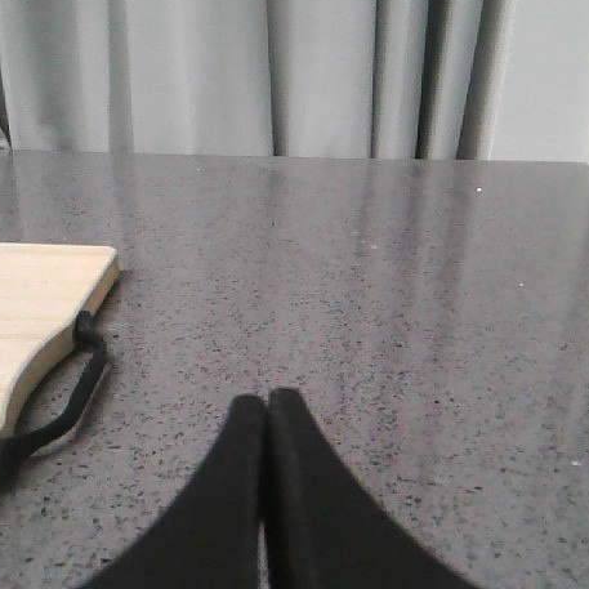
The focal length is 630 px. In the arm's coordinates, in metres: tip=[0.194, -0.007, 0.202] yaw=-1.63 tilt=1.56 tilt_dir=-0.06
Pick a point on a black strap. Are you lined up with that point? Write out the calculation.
Black strap: at (85, 389)
Going straight down, the gripper lands: below the picture
Gap right in the picture ≈ -0.079 m
Gap up in the picture ≈ 0.132 m
Picture right, in the arm's axes = (cos(yaw), sin(yaw)) = (cos(-1.63), sin(-1.63)) = (-0.059, -0.998)
Picture up, in the arm's axes = (-sin(yaw), cos(yaw)) = (0.998, -0.059)
Move = gap right * picture right + gap up * picture up = -0.079 * (-0.059, -0.998) + 0.132 * (0.998, -0.059) = (0.136, 0.071) m
Target = tip + move = (0.194, -0.007) + (0.136, 0.071) = (0.330, 0.064) m
Length of the move = sqrt(0.136^2 + 0.071^2) = 0.153 m
Lined up (within 0.02 m)? 0.153 >= 0.02, so no
